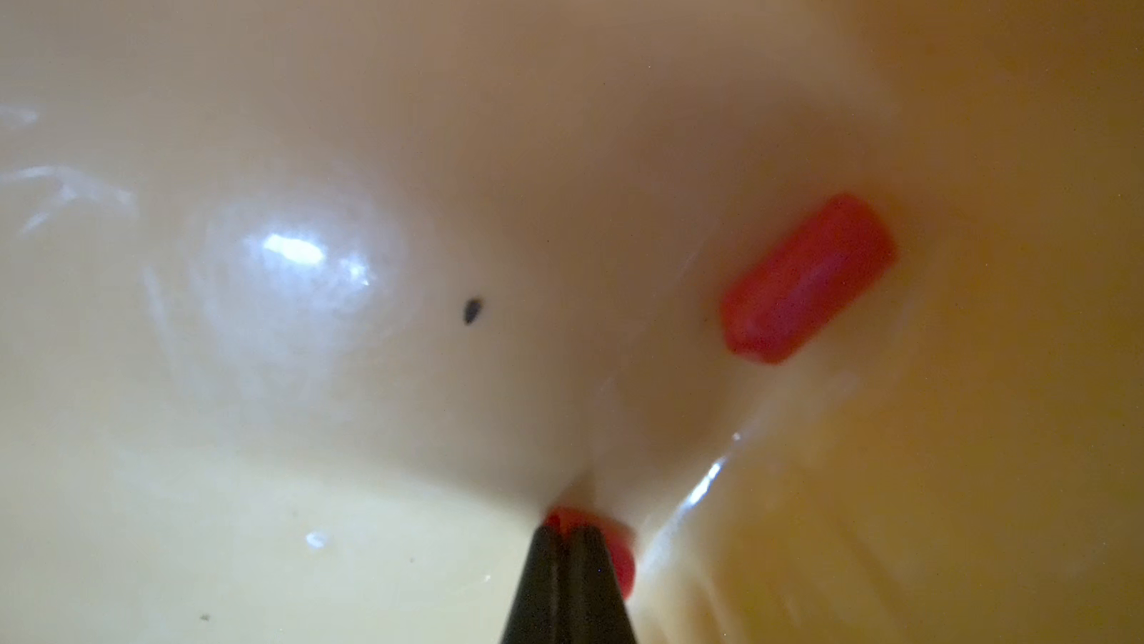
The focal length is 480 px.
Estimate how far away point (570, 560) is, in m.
0.083
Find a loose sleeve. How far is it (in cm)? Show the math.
Location: (805, 279)
Opposite edges: (773, 247), (835, 317)
Span in the image = √((835 − 773)² + (317 − 247)²) = 94 px
Real span ≈ 1.5 cm
Depth = focal length × real span / span in the image = 480 × 1.5 / 94 = 7.7 cm
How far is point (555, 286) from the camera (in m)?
0.076
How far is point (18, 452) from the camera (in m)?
0.077
